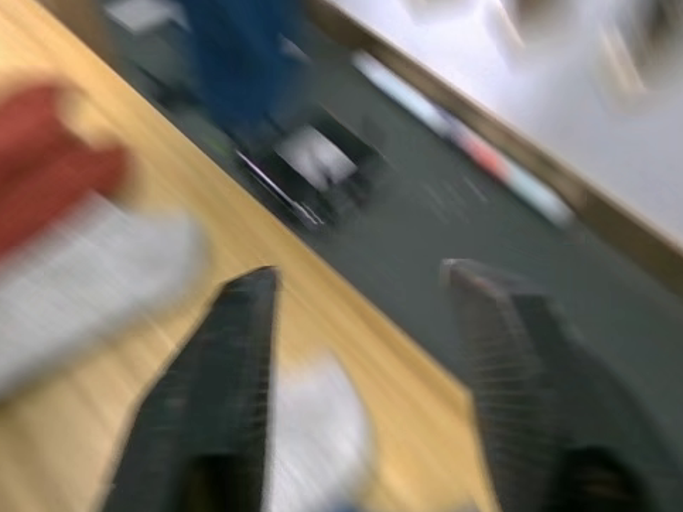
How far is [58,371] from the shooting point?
0.274 metres

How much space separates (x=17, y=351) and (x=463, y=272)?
10.20 inches

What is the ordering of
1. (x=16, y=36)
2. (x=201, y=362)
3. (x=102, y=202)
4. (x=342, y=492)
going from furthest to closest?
(x=16, y=36)
(x=102, y=202)
(x=342, y=492)
(x=201, y=362)

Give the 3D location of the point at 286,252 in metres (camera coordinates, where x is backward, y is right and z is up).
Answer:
(-0.310, -0.032, 0.002)

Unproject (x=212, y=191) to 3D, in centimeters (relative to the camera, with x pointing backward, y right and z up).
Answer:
(-33.2, -8.0, 3.9)

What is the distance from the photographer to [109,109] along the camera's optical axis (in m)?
0.367

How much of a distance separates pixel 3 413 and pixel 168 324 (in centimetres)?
8.8

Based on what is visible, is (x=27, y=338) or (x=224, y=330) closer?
(x=224, y=330)

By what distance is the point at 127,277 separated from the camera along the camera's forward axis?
29.4 centimetres

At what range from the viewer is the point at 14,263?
29.6 centimetres

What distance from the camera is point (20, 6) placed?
17.17 inches

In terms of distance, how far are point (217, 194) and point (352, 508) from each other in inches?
7.45

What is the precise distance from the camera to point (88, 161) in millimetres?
336

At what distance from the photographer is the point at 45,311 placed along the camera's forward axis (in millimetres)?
283

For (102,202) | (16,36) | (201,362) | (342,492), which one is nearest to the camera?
(201,362)

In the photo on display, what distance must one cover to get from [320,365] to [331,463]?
0.152 ft

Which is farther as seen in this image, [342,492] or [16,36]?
[16,36]

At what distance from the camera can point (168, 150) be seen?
0.348 m

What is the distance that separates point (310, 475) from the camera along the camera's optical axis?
24.0 cm

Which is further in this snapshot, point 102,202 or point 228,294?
point 102,202

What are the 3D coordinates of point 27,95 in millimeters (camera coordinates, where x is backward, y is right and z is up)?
(-367, -222, 113)

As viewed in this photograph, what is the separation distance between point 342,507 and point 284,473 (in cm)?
2.8

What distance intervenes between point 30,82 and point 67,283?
0.183m
